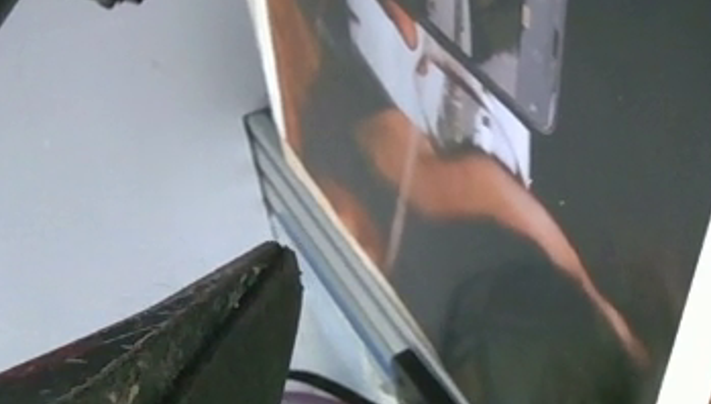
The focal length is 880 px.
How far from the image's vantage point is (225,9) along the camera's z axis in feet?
1.763

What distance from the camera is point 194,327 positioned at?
4.34 inches

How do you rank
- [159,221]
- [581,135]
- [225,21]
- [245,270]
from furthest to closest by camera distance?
[159,221], [225,21], [581,135], [245,270]

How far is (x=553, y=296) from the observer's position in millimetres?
257

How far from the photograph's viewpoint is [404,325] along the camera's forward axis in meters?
0.431

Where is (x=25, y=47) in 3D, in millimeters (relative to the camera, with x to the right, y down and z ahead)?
(-169, -82, 505)

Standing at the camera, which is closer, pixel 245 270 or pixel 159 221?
pixel 245 270

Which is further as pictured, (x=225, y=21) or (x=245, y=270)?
(x=225, y=21)

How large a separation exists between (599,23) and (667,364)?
0.288ft

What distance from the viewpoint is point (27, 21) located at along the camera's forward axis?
49.6cm

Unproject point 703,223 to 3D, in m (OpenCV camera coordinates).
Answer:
(0.072, 0.005, 0.173)

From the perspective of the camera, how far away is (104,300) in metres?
0.618

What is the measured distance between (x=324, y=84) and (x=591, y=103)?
0.682ft

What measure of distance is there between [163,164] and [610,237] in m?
0.412

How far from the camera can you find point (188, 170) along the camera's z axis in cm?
59.3

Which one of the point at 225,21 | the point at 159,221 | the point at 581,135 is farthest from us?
the point at 159,221

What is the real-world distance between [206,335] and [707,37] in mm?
99

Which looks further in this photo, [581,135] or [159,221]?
[159,221]

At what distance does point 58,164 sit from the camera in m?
0.552

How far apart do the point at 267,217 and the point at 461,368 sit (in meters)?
0.295

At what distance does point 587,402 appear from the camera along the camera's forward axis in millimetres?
265

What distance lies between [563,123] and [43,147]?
399 mm

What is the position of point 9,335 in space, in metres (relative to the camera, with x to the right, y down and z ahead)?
(-0.205, 0.080, 0.601)
